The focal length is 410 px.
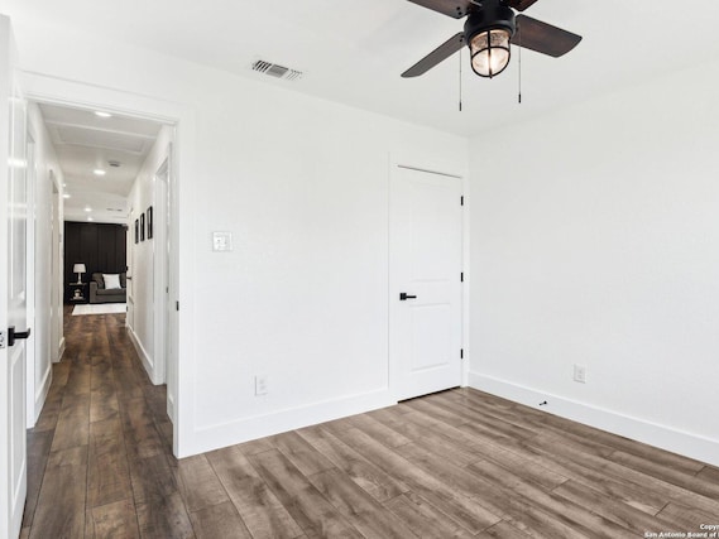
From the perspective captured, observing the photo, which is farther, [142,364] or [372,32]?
[142,364]

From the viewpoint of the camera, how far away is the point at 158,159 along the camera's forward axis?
12.0ft

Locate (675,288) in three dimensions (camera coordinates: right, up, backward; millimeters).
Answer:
(2074, -124, -2741)

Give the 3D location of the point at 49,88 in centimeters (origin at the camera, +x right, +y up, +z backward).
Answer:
(-168, 98, -216)

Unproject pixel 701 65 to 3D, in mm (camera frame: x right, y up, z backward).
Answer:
(2142, 1283, -2616)

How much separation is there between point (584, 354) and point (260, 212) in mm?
2682

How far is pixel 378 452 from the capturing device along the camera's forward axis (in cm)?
265

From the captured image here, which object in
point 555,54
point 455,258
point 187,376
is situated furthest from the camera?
point 455,258

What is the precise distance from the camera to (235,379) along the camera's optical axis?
275 cm

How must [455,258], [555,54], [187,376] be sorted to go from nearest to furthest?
[555,54]
[187,376]
[455,258]

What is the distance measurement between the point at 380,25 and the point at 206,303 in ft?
6.35

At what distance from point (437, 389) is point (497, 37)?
3073 mm

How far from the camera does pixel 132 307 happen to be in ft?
20.3

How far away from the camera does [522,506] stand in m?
2.08

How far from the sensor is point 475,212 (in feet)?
13.3

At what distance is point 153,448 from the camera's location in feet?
8.73

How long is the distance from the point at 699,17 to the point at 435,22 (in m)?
1.33

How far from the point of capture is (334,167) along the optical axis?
3203 millimetres

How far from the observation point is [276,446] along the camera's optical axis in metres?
2.72

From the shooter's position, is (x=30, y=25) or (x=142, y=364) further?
(x=142, y=364)

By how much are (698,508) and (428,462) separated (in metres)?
1.34

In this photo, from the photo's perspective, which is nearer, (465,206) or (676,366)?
(676,366)

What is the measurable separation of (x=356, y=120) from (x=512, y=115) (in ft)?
4.36
